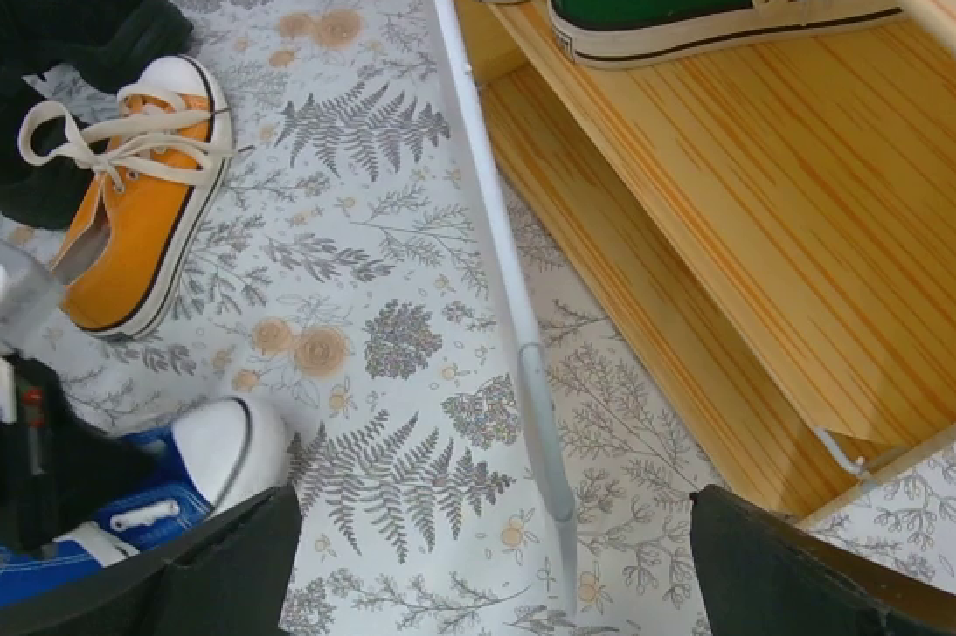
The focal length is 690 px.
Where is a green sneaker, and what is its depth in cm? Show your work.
Pixel: (603, 27)
Edge pixels: (554, 29), (845, 29)
Size in the image = 845 − 554 = 291 px
Physical size ≈ 14.9 cm
Depth = focal length × physical size / size in the image = 690 × 14.9 / 291 = 35.3 cm
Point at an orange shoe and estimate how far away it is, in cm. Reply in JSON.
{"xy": [161, 166], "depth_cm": 49.9}
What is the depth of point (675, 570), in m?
0.417
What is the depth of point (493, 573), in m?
0.428
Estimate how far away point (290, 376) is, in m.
0.488
